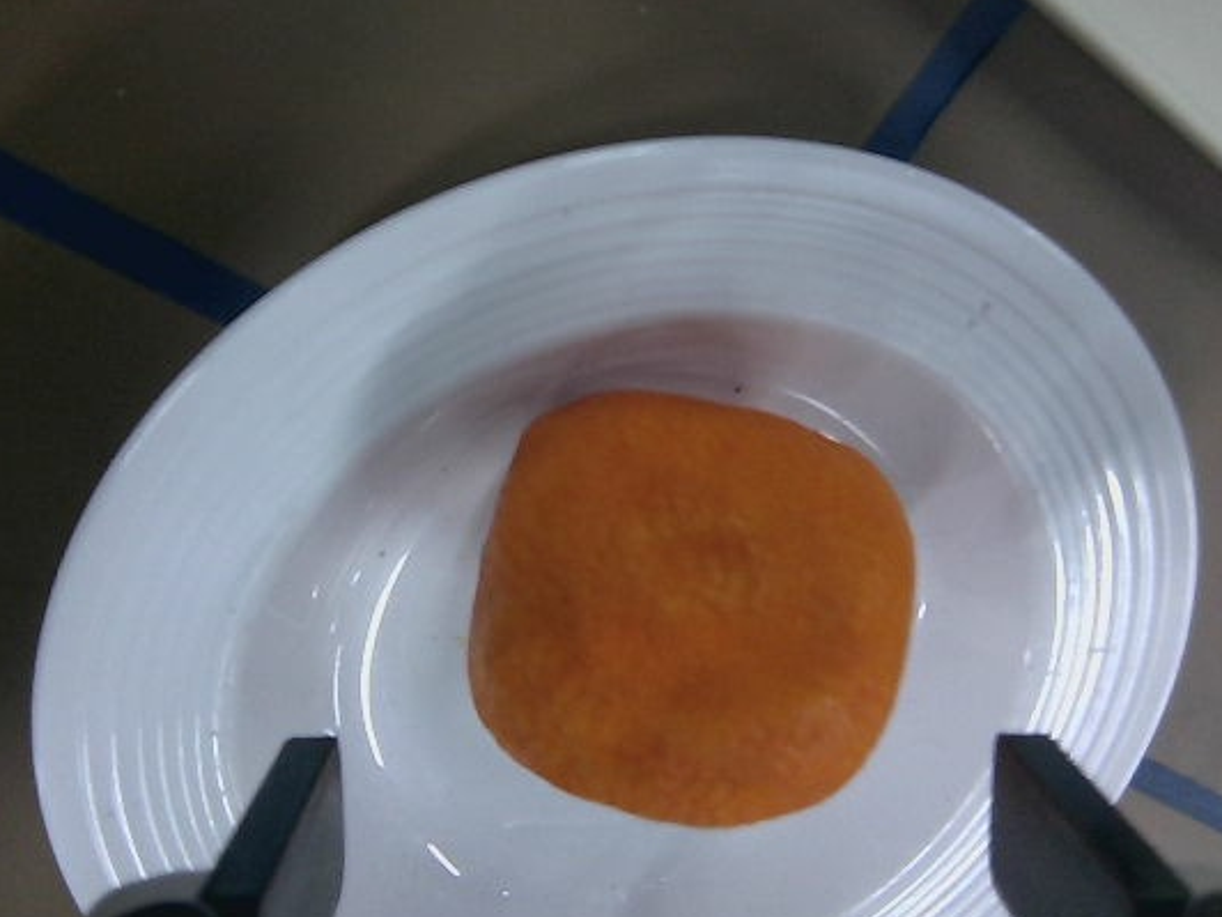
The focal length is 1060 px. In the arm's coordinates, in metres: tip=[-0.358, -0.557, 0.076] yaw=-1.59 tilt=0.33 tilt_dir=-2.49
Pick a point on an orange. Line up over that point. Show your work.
Orange: at (697, 587)
Where the gripper would land: (627, 696)
Error right in the image: about 0.014 m
Error up in the image: about 0.015 m
Image right, in the arm's axes = (cos(yaw), sin(yaw)) = (cos(-1.59), sin(-1.59)) = (-0.019, -1.000)
Image up, in the arm's axes = (-sin(yaw), cos(yaw)) = (1.000, -0.019)
Move = error right * image right + error up * image up = 0.014 * (-0.019, -1.000) + 0.015 * (1.000, -0.019) = (0.015, -0.014) m
Target = tip + move = (-0.358, -0.557) + (0.015, -0.014) = (-0.343, -0.571) m
Length of the move = sqrt(0.015^2 + (-0.014)^2) = 0.021 m
Already lined up (within 0.02 m)? 0.021 >= 0.02, so no
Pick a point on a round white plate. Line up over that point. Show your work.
Round white plate: at (269, 575)
Where the gripper would land: (627, 696)
Error right in the image: about -0.057 m
Error up in the image: about 0.012 m
Image right, in the arm's axes = (cos(yaw), sin(yaw)) = (cos(-1.59), sin(-1.59)) = (-0.019, -1.000)
Image up, in the arm's axes = (-sin(yaw), cos(yaw)) = (1.000, -0.019)
Move = error right * image right + error up * image up = -0.057 * (-0.019, -1.000) + 0.012 * (1.000, -0.019) = (0.013, 0.057) m
Target = tip + move = (-0.358, -0.557) + (0.013, 0.057) = (-0.345, -0.500) m
Length of the move = sqrt(0.013^2 + 0.057^2) = 0.058 m
Already lined up (within 0.02 m)? 0.058 >= 0.02, so no
